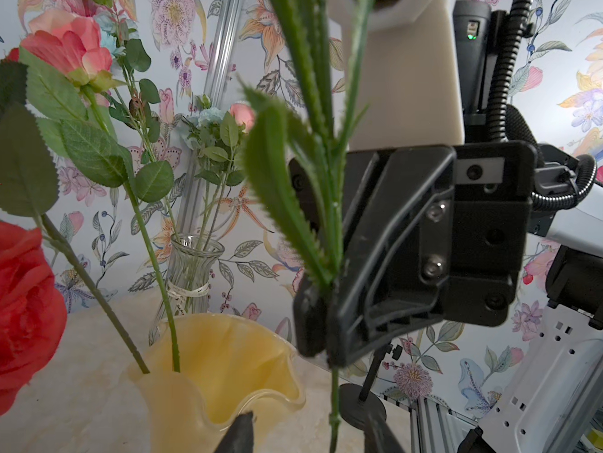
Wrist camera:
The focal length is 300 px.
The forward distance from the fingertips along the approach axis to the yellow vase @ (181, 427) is 0.084 meters.
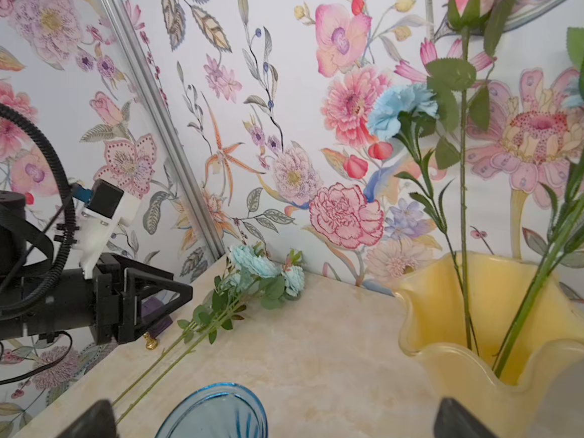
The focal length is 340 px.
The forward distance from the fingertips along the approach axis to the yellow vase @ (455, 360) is 0.131 meters.
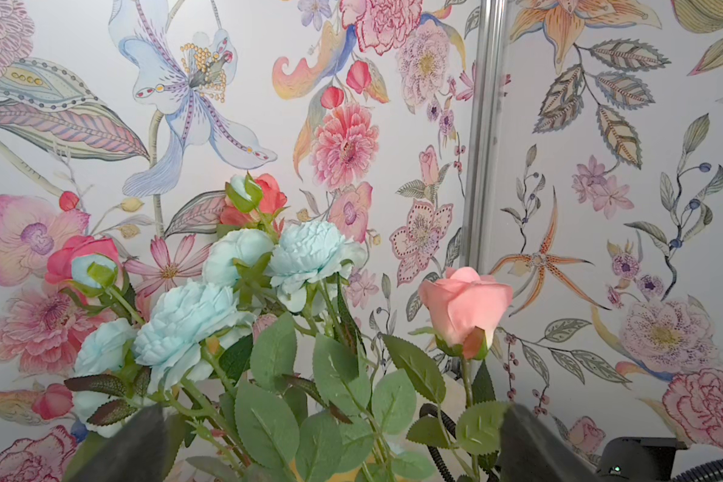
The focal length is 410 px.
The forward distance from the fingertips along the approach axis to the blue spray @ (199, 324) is 0.133 meters.
